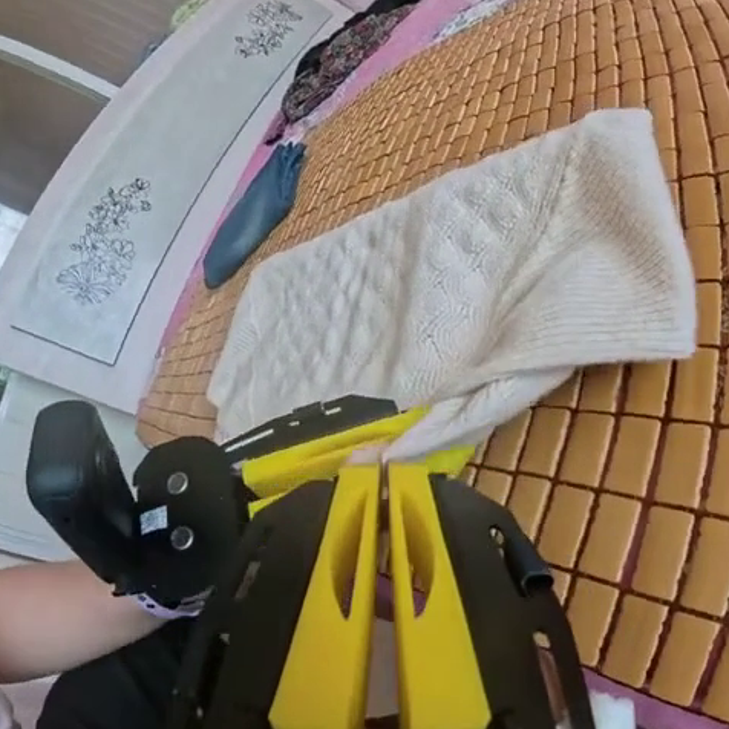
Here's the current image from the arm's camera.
Looking at this photo, would you say the spot at pixel column 103, row 302 is nearer to the camera than the spot at pixel column 261, row 258? Reply YES or NO. -> NO
depth of the spot at pixel column 662, row 700
Roughly is fine. Tell me briefly. -> It's 114 millimeters away.
The spot at pixel column 190, row 345 or the spot at pixel column 97, row 147, which one's closer? Tell me briefly. -> The spot at pixel column 190, row 345 is nearer the lens.
